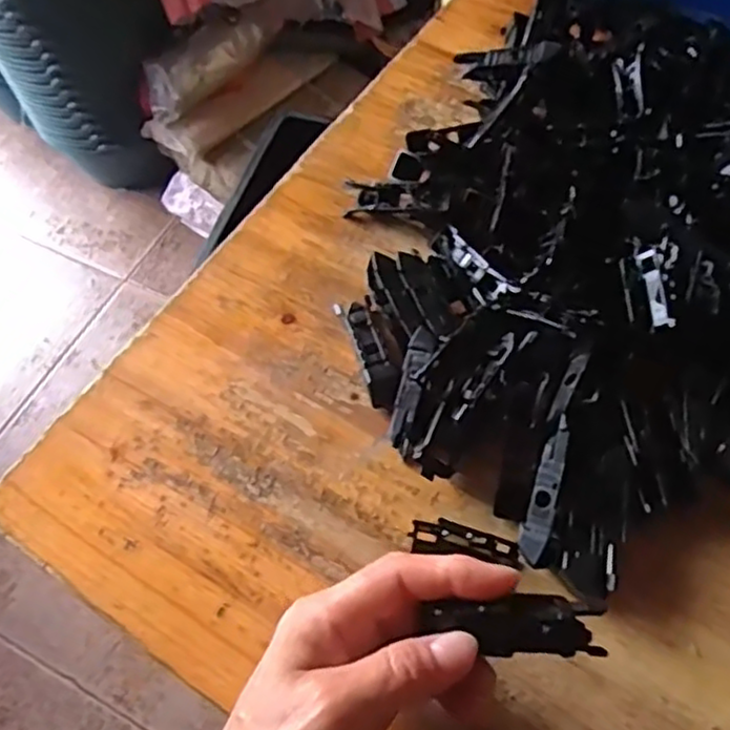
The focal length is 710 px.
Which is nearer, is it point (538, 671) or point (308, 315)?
point (538, 671)

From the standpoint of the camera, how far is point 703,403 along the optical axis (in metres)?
0.338

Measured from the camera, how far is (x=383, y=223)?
0.426 m

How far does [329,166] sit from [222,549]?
24.5 centimetres

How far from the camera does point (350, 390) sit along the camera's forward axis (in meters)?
0.372

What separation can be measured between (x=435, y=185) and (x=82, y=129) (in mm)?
1095

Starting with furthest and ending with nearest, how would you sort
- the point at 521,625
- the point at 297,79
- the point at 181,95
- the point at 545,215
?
the point at 297,79
the point at 181,95
the point at 545,215
the point at 521,625

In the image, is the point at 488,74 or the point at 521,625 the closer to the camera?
the point at 521,625

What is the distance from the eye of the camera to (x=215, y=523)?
0.338 m

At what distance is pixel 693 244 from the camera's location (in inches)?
14.32

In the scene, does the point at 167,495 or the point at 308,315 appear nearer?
the point at 167,495

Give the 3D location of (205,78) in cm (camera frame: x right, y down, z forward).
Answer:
(-28.0, -50.2, 125.5)

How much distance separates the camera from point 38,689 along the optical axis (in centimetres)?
100.1

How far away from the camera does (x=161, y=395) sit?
14.88 inches

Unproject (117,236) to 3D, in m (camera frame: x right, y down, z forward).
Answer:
(-0.499, -0.258, 1.436)

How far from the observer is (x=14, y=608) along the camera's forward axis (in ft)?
3.457

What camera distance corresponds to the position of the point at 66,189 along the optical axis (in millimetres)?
1494

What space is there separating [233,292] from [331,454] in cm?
11.6

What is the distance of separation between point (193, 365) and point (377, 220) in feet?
0.456

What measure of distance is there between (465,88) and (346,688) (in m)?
0.388

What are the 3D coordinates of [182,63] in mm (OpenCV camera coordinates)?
(-311, -512, 1218)

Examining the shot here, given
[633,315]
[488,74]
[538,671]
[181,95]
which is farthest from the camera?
[181,95]
